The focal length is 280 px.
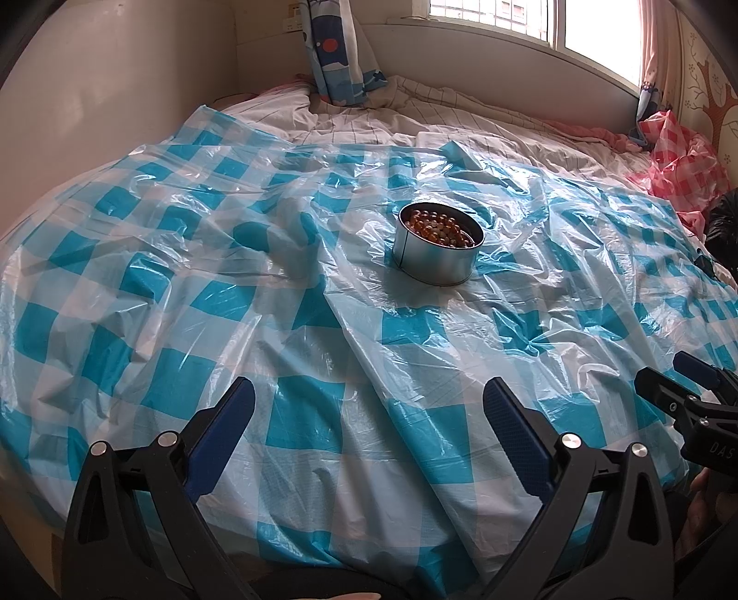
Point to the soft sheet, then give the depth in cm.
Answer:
[184,323], 22.2 cm

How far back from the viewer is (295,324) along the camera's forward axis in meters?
0.251

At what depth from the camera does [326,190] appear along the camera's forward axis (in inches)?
17.30

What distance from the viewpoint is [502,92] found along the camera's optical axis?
0.836 meters

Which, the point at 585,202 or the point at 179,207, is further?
the point at 585,202

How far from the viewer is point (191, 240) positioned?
0.305 m

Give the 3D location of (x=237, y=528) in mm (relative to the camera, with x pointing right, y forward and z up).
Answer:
(-80, 121, -143)

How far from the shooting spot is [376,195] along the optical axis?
0.416m

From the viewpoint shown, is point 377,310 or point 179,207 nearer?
point 377,310

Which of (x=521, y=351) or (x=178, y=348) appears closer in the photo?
(x=178, y=348)

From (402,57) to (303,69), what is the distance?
0.404 meters

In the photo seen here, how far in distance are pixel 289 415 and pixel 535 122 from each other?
129.2 centimetres

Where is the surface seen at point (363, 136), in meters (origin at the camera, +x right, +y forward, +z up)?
(-0.007, 0.650, 0.425)

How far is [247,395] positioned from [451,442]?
0.127m

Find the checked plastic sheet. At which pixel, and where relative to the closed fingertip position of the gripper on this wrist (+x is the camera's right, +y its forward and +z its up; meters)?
(231, 296), offset (-0.141, 0.144, 0.039)

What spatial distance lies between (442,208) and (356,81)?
2.629 ft

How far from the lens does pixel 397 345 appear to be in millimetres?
223

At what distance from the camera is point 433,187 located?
1.515ft

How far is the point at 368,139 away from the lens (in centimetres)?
63.6
